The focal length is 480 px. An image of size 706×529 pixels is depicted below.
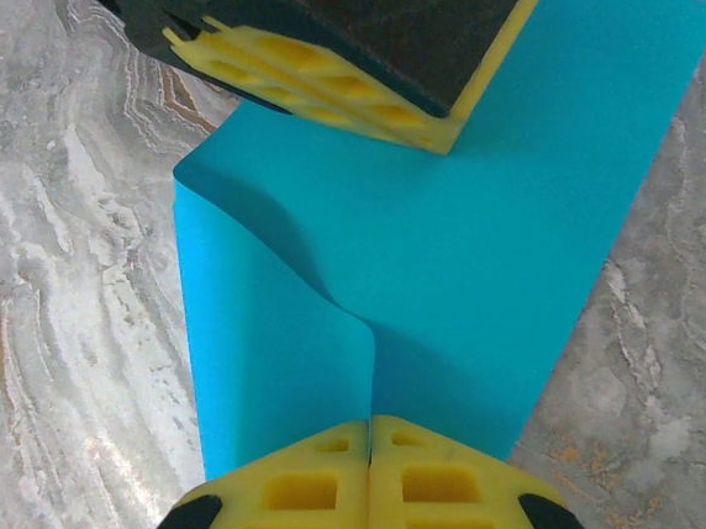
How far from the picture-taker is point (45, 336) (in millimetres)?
120

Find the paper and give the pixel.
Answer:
[485,248]

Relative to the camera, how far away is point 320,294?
0.109 meters

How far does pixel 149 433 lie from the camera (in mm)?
108

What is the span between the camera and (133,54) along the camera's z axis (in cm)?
14.3

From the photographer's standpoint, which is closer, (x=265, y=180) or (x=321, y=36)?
(x=321, y=36)

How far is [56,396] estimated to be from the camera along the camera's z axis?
4.51 inches

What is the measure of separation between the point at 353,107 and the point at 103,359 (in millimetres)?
83

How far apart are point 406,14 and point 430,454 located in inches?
2.53

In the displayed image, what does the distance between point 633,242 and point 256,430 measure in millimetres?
91

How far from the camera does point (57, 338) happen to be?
0.390 feet

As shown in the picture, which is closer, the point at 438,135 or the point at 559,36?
the point at 438,135

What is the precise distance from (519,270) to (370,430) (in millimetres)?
45

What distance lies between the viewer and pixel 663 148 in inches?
4.24

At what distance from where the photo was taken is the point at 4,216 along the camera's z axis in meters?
0.133

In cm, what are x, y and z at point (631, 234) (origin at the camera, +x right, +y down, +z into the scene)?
(6.1, -0.7, 10.3)

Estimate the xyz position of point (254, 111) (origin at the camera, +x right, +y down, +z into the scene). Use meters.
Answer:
(-0.026, -0.040, 0.126)
